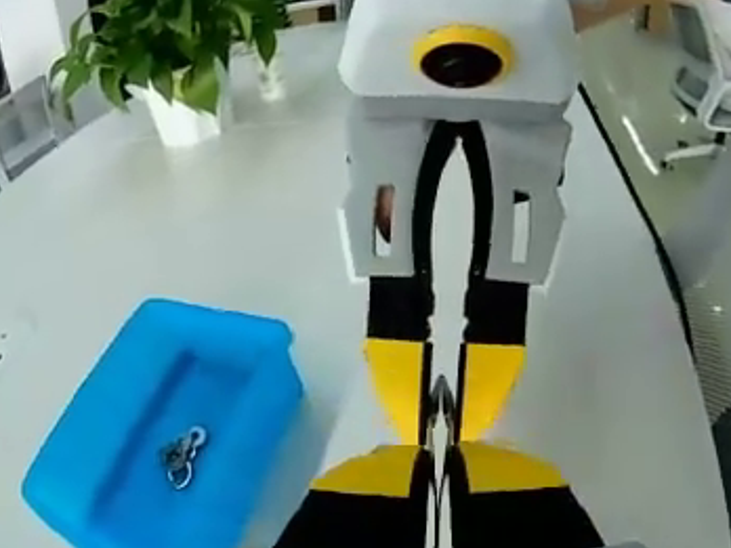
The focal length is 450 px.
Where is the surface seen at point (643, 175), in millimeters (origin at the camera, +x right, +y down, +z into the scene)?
(1285, -455, 1735)

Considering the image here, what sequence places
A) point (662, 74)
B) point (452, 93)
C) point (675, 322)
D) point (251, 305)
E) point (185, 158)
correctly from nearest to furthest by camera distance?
point (452, 93) < point (675, 322) < point (251, 305) < point (185, 158) < point (662, 74)

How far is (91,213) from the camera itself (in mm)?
543

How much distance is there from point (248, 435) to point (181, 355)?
0.382 feet

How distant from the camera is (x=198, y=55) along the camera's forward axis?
0.521 meters

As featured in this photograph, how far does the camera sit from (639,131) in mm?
2097

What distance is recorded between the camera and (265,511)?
21.3cm

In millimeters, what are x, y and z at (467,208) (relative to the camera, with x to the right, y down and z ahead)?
(93, -60, 398)

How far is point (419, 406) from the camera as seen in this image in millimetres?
151

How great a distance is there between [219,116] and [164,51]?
0.165 metres

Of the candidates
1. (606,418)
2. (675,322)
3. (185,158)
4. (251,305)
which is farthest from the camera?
(185,158)

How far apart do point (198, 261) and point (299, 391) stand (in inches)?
7.84

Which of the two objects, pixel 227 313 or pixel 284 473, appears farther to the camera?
pixel 227 313

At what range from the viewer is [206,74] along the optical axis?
0.534 meters

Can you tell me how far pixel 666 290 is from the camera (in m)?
0.275

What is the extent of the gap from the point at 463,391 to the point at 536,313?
0.163 m

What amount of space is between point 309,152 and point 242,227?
0.550ft

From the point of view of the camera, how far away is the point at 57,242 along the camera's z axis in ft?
1.630

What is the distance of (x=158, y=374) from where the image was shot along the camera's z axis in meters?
0.287

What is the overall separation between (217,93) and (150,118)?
432 millimetres

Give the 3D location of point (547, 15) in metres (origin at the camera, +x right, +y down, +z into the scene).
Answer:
(0.046, -0.068, 0.095)

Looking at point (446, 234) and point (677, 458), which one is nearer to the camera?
point (677, 458)

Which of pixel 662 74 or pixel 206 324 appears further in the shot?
pixel 662 74
